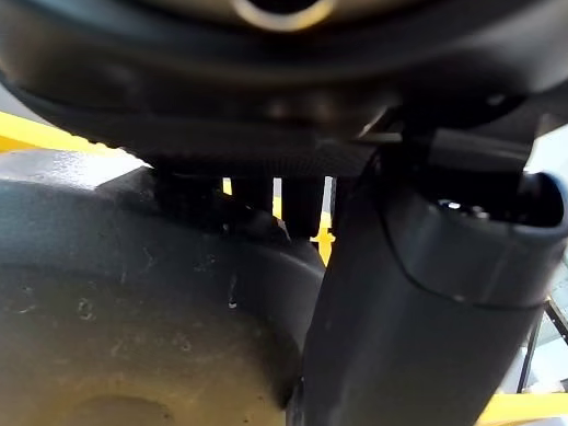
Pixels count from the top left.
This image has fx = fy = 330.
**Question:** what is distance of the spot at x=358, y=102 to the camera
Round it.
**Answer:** About 5 cm

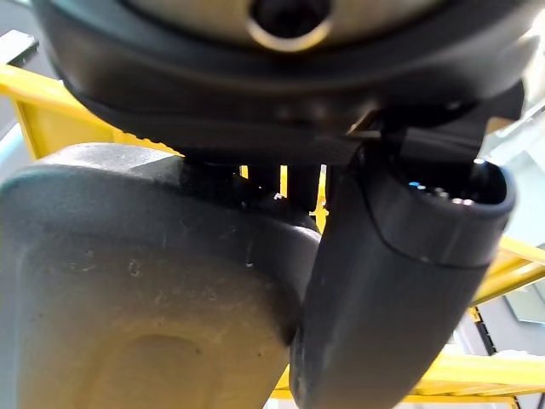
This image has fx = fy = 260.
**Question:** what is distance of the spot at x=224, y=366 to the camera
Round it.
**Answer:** About 10 cm

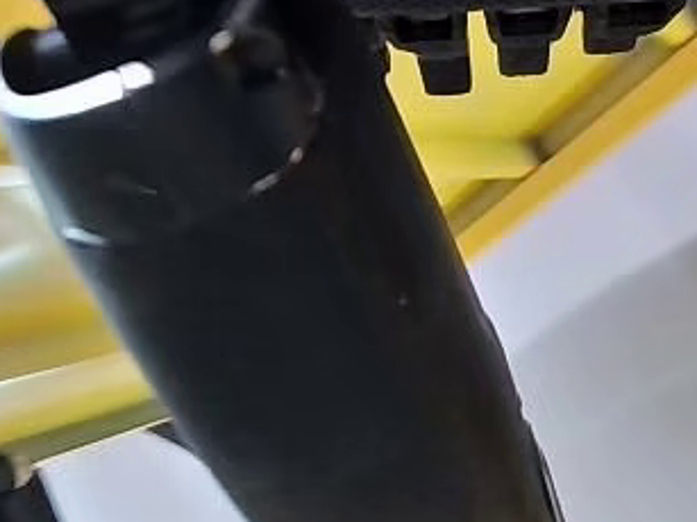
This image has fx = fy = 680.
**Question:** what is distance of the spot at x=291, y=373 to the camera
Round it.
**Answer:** About 6 cm

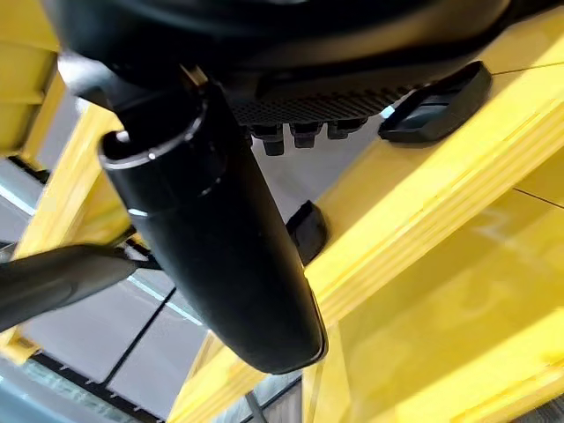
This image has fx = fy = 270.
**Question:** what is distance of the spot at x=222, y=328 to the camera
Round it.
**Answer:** About 8 cm

